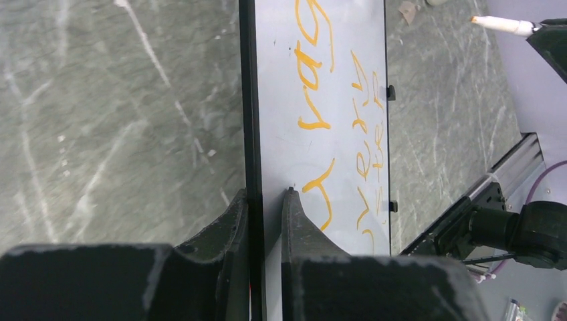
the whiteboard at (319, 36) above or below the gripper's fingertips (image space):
above
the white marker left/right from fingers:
174 mm to the right
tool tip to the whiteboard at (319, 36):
111 mm
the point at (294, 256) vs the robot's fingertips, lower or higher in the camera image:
lower
